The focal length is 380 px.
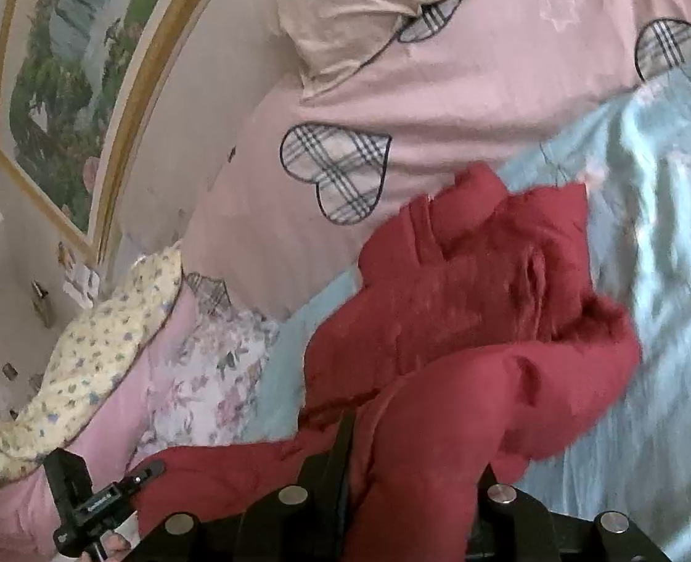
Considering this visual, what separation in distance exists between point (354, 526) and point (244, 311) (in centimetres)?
96.0

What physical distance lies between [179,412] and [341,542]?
34.37 inches

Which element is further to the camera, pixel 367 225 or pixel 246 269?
pixel 246 269

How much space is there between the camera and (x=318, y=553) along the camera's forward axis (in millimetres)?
63

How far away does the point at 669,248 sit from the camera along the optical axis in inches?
9.60

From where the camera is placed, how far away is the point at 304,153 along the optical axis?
63.9 centimetres

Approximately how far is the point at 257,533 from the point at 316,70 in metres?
0.657

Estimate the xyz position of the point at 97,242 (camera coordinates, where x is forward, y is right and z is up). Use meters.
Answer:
(1.478, -1.143, 0.206)

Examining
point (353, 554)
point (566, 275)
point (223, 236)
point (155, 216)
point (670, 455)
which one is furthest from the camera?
point (155, 216)

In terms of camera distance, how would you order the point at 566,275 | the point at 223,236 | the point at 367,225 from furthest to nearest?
the point at 223,236 → the point at 367,225 → the point at 566,275

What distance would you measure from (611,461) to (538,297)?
15.9 centimetres

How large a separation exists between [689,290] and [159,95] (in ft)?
4.010

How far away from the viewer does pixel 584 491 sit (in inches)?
7.39

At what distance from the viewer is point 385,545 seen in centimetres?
6.4

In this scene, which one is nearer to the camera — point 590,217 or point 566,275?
point 566,275

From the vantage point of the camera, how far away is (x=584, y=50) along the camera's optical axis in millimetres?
387

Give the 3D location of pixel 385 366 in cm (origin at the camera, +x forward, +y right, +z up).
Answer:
(41.2, 4.4, -9.4)

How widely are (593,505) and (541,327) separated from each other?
0.155 metres

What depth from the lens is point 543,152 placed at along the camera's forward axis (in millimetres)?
477

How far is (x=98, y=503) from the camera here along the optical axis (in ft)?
1.007

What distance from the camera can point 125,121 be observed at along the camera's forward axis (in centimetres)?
99.5

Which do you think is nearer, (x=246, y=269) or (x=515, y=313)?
(x=515, y=313)

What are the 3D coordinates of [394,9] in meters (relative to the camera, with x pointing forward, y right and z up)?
(0.473, 0.058, 0.420)
